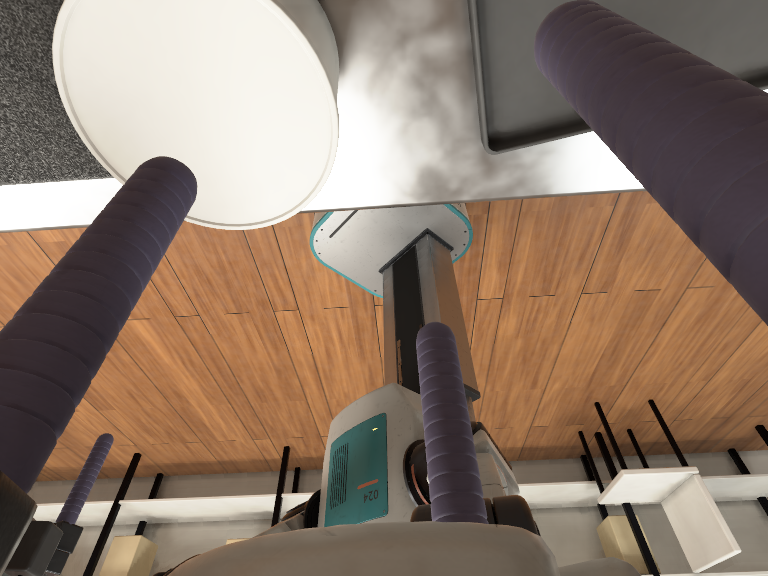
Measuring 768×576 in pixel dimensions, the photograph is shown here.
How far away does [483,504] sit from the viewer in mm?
126

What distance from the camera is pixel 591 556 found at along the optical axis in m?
2.947

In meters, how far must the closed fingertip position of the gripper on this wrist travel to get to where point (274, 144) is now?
0.264

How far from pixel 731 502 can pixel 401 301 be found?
138.38 inches

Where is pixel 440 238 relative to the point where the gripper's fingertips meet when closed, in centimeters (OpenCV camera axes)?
(20.2, -14.9, 133.3)

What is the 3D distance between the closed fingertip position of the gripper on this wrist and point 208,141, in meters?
0.288

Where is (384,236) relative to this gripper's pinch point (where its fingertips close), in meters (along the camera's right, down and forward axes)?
(0.001, -0.156, 1.331)

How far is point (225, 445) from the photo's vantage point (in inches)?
125.01

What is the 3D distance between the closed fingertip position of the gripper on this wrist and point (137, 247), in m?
0.074

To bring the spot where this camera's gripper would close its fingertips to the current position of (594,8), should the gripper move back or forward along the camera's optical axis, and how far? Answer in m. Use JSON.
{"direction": "back", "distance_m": 0.053}

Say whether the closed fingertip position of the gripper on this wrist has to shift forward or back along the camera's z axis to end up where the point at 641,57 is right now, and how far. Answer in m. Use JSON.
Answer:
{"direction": "back", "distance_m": 0.073}

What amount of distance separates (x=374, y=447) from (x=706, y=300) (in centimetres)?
213.9

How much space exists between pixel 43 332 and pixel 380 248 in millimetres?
1444

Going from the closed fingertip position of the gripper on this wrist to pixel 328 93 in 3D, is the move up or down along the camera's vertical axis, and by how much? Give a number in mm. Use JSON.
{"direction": "up", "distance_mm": 129}

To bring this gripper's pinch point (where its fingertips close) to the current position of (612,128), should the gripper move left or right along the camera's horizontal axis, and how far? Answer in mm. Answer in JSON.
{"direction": "right", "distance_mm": 36}

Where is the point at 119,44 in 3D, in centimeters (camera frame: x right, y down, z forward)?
(-19.7, -18.2, 30.7)

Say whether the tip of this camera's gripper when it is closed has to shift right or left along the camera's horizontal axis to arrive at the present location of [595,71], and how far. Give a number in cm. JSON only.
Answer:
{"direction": "right", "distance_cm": 3.7}

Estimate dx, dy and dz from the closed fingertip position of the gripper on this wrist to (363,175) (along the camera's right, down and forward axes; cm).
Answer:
(-2.9, -12.8, 43.3)

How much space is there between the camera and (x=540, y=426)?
3039 millimetres

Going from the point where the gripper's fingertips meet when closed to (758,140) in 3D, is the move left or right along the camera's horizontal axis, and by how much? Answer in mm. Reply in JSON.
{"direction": "right", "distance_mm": 40}
